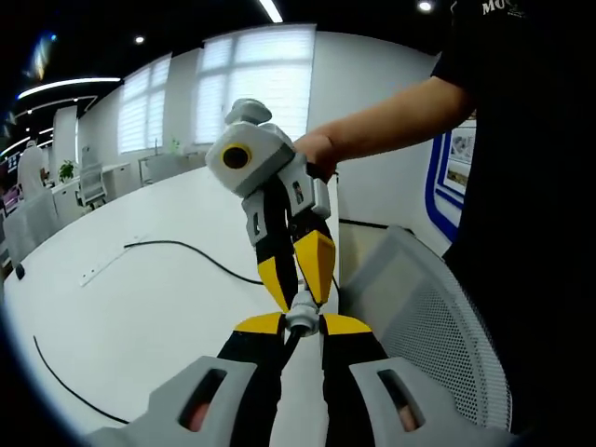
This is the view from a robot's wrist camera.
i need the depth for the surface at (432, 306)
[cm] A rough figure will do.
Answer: 20 cm
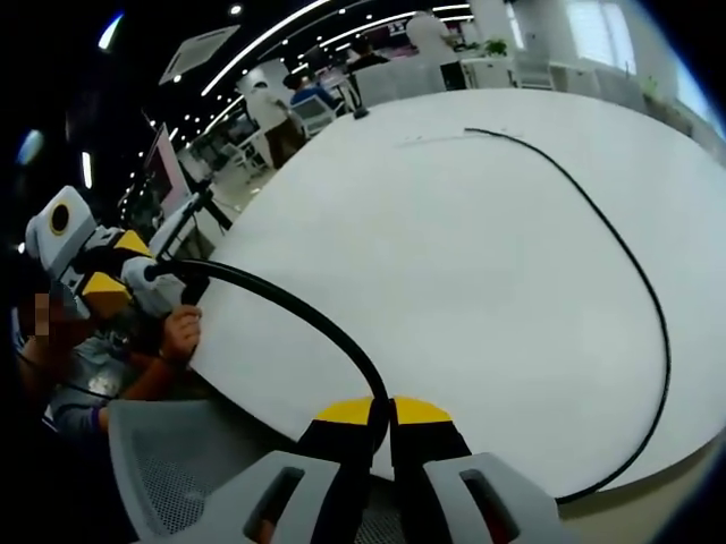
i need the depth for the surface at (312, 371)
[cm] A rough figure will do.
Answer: 23 cm
